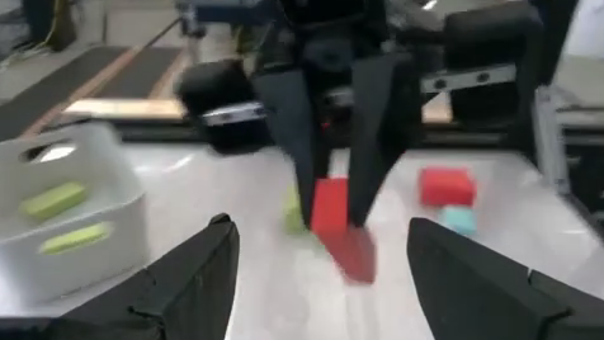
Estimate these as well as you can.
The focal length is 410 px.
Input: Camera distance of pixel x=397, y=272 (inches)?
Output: 16.0 inches, roughly.
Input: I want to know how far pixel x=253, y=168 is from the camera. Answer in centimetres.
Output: That's 56.8 centimetres.
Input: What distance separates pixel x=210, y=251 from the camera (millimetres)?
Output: About 82 millimetres from the camera.
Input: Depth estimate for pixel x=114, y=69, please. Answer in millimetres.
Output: The camera is 3364 millimetres from pixel x=114, y=69.
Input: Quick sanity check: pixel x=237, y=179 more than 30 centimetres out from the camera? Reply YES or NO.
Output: YES.
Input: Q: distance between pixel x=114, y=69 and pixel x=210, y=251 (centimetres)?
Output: Best guess: 373.3 centimetres.
